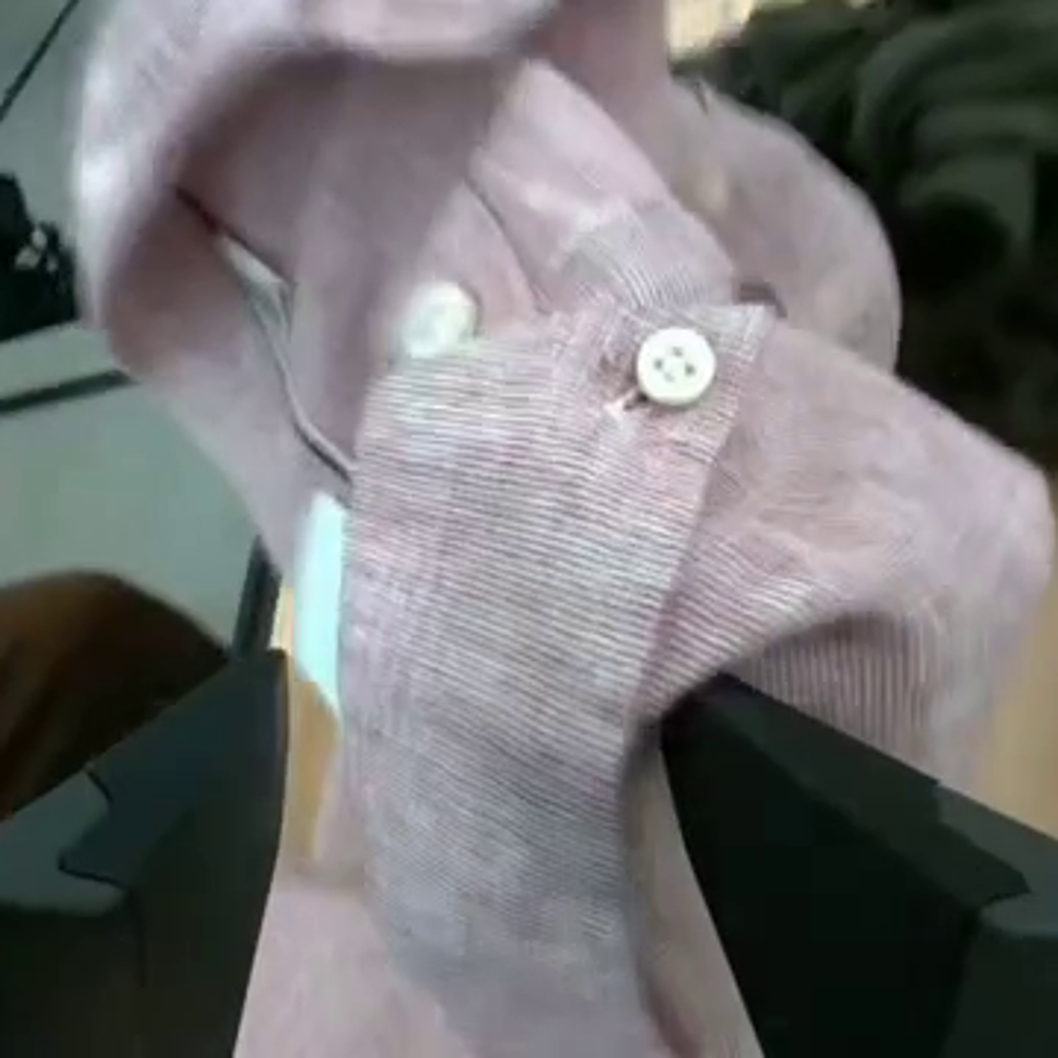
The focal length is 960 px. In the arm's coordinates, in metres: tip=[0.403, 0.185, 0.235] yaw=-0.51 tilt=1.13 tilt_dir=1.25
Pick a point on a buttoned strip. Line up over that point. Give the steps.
Buttoned strip: at (551, 501)
Spot straight below the gripper: (487, 698)
Error right in the picture ≈ 0.013 m
Error up in the picture ≈ 0.013 m
Picture right, in the arm's axes = (cos(yaw), sin(yaw)) = (cos(-0.51), sin(-0.51)) = (0.873, -0.488)
Picture up, in the arm's axes = (-sin(yaw), cos(yaw)) = (0.488, 0.873)
Move = error right * picture right + error up * picture up = 0.013 * (0.873, -0.488) + 0.013 * (0.488, 0.873) = (0.018, 0.005) m
Goal = tip + move = (0.403, 0.185) + (0.018, 0.005) = (0.421, 0.190) m
Length of the move = sqrt(0.018^2 + 0.005^2) = 0.019 m
Lined up to begin with (within 0.02 m)? 0.019 < 0.02, so yes
